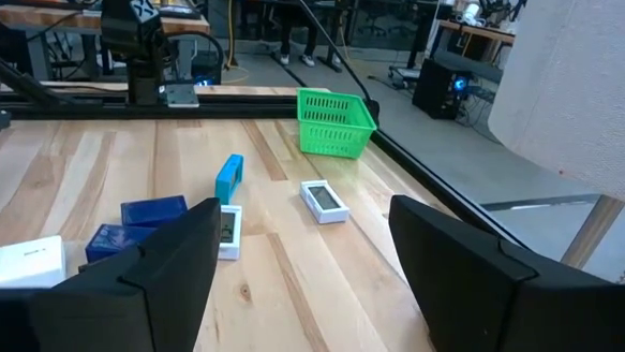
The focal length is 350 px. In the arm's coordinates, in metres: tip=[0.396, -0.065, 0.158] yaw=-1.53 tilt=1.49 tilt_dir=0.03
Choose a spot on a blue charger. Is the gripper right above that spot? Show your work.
Blue charger: pixel (229, 178)
Where the gripper would land: below the image
Offset right in the image ≈ -0.056 m
Offset up in the image ≈ 0.242 m
Image right, in the arm's axes = (cos(yaw), sin(yaw)) = (cos(-1.53), sin(-1.53)) = (0.041, -0.999)
Image up, in the arm's axes = (-sin(yaw), cos(yaw)) = (0.999, 0.041)
Move = offset right × image right + offset up × image up = -0.056 × (0.041, -0.999) + 0.242 × (0.999, 0.041) = (0.239, 0.066) m
New position = tip + move = (0.396, -0.065) + (0.239, 0.066) = (0.635, 0.001) m
Distance to move = √(0.239² + 0.066²) = 0.248 m
Lined up (within 0.02 m)? 0.248 ≥ 0.02, so no
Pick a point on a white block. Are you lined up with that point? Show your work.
White block: pixel (27, 262)
Where the gripper would land: below the image
Offset right in the image ≈ -0.190 m
Offset up in the image ≈ 0.107 m
Image right, in the arm's axes = (cos(yaw), sin(yaw)) = (cos(-1.53), sin(-1.53)) = (0.041, -0.999)
Image up, in the arm's axes = (-sin(yaw), cos(yaw)) = (0.999, 0.041)
Move = offset right × image right + offset up × image up = -0.190 × (0.041, -0.999) + 0.107 × (0.999, 0.041) = (0.099, 0.194) m
New position = tip + move = (0.396, -0.065) + (0.099, 0.194) = (0.495, 0.129) m
Distance to move = √(0.099² + 0.194²) = 0.218 m
Lined up (within 0.02 m)? 0.218 ≥ 0.02, so no
